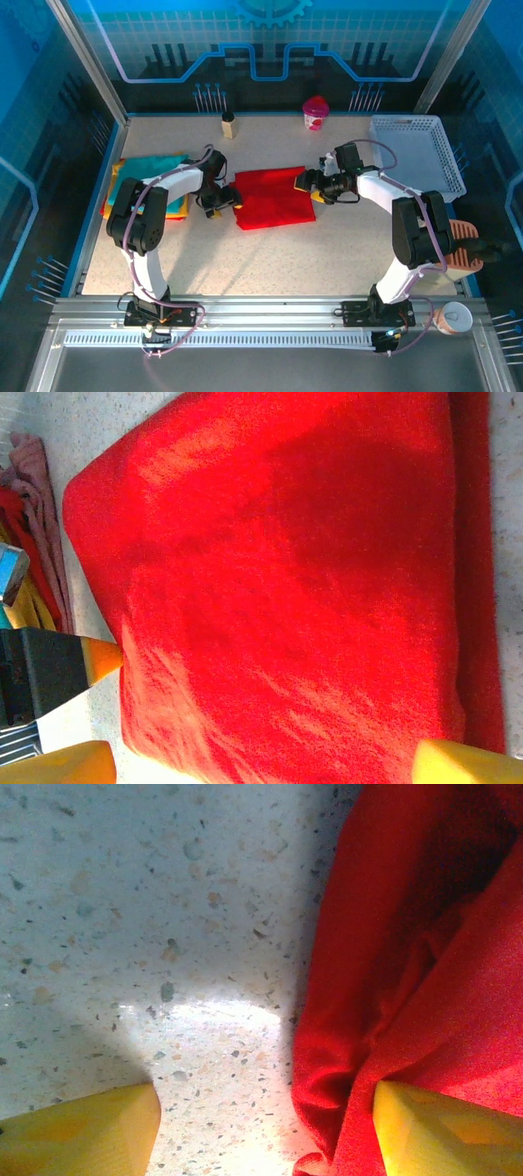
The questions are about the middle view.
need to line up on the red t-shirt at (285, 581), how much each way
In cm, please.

0.9 centimetres right; 2.2 centimetres up

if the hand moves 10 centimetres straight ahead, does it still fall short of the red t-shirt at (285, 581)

No

